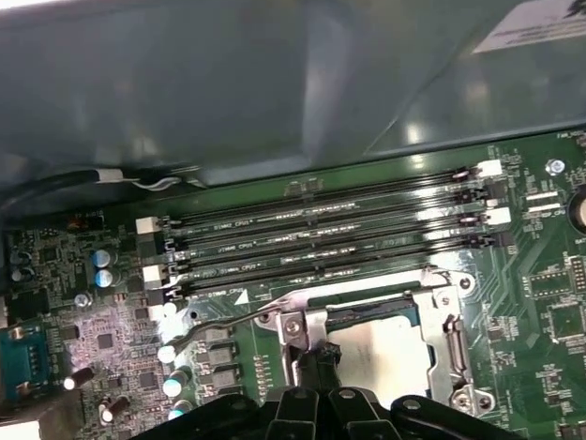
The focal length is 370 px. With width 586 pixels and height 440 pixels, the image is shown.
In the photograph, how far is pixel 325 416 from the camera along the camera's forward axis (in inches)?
4.26

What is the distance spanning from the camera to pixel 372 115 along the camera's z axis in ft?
0.359

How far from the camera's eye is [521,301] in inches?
6.84

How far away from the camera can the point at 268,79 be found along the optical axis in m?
0.076

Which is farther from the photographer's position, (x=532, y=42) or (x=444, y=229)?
(x=444, y=229)

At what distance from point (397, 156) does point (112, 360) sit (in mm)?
164

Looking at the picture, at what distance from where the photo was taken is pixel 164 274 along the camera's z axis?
0.158m

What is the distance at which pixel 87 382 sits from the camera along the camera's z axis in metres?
0.173

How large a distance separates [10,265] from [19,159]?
0.314ft

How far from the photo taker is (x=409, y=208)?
17.3 cm

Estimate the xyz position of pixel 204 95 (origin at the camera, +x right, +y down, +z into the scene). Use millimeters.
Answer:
(-19, -27, 80)

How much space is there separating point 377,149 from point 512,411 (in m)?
0.138

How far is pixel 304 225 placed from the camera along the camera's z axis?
17.3 centimetres

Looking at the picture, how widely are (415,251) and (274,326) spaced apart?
0.074m

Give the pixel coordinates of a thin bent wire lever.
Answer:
(225, 321)

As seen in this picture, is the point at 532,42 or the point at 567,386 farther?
the point at 567,386

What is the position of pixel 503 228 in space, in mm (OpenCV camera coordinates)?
(91, 4, 159)

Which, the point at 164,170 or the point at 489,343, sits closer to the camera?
the point at 164,170
